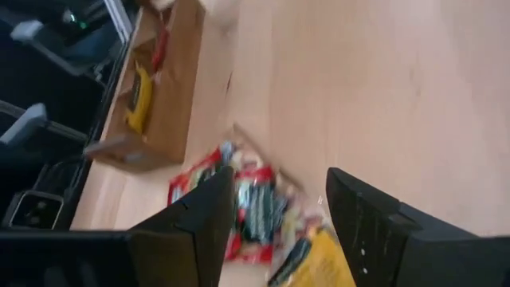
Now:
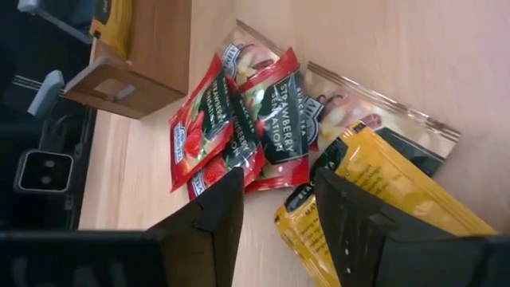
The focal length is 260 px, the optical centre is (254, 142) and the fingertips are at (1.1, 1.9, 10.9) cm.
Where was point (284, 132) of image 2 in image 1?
[258, 221]
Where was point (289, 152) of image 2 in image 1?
[261, 236]
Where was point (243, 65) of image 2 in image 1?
[235, 158]
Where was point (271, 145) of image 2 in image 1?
[248, 228]
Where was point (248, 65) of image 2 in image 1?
[238, 159]
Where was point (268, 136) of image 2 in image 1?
[246, 221]
